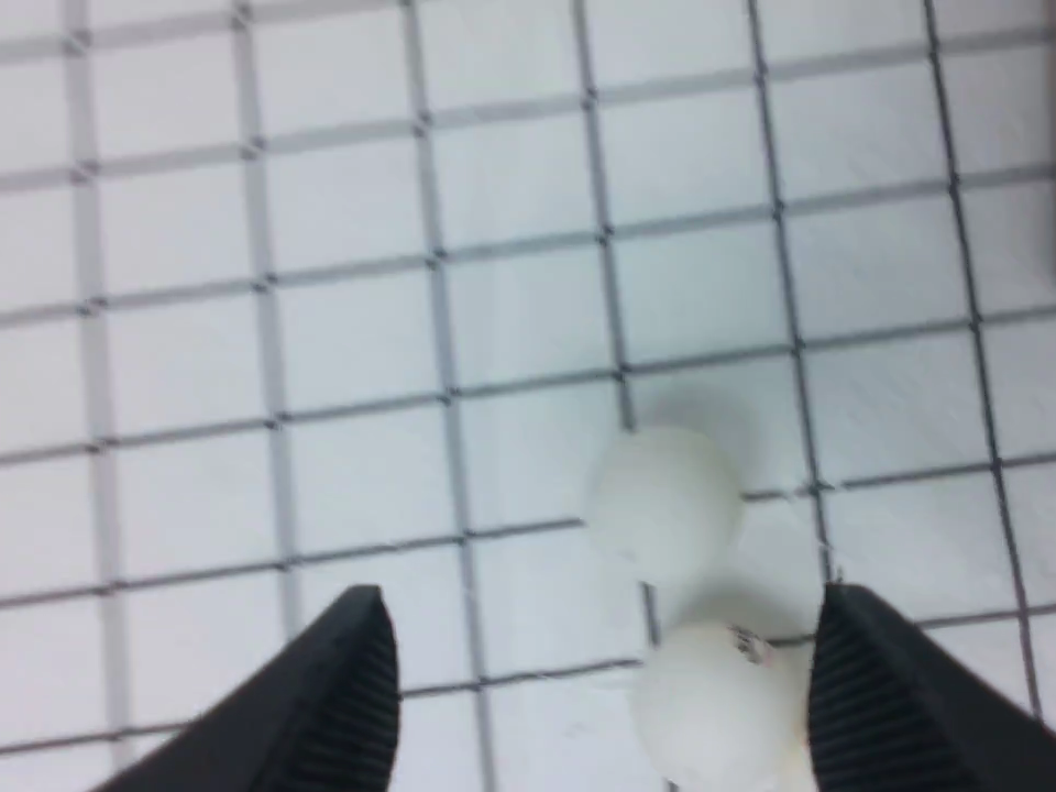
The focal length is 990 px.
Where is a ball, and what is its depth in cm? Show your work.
Position in the image: (664, 493)
Opposite edges: (607, 453), (724, 551)
Apparent span = √((724 − 607)² + (551 − 453)²) = 153 px
Physical span ≈ 3.9 cm
Depth = focal length × physical span / apparent span = 990 × 3.9 / 153 = 25.2 cm
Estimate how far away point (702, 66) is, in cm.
28.4
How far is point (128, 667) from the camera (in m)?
0.27
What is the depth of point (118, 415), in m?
0.28
